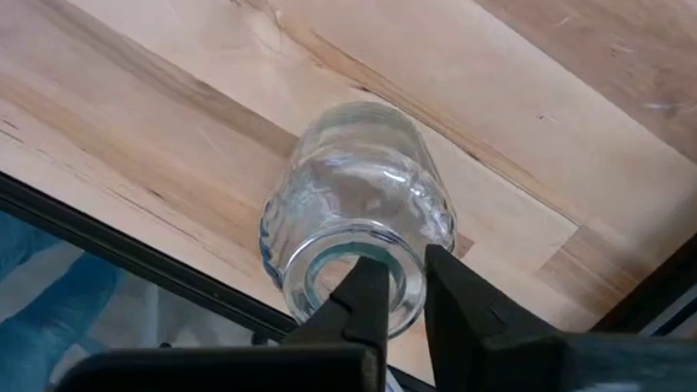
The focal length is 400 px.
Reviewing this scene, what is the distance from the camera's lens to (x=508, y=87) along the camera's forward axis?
16.8 cm

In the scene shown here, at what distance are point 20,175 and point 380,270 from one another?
211 millimetres

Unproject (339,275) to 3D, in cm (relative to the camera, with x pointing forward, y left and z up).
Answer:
(10.2, 0.2, -2.0)

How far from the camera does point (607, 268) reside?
200 mm

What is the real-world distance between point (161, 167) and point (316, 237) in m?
0.131

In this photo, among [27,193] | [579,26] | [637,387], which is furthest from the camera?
[27,193]

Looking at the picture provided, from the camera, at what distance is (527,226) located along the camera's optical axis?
0.194 m

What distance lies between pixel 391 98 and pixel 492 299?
12.0cm

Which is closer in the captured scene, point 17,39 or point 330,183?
point 330,183

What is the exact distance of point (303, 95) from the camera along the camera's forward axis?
17.7 centimetres

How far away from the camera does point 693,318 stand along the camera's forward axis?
18.7 cm

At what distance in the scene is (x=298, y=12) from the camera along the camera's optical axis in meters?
0.163

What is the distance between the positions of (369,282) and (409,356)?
0.583ft

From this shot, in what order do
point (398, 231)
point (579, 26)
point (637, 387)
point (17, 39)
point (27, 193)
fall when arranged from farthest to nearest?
point (27, 193)
point (17, 39)
point (579, 26)
point (398, 231)
point (637, 387)

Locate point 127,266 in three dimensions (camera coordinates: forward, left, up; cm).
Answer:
(22.3, 12.2, -3.9)

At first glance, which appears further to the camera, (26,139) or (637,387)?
(26,139)

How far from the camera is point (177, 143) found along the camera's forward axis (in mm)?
192

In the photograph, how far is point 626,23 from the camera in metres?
0.153

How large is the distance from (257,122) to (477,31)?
0.103 m

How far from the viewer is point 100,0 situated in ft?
0.552

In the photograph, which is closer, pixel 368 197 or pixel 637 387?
pixel 637 387

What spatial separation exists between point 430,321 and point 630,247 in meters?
0.162

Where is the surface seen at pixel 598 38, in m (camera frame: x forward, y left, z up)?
(0.157, -0.102, 0.064)
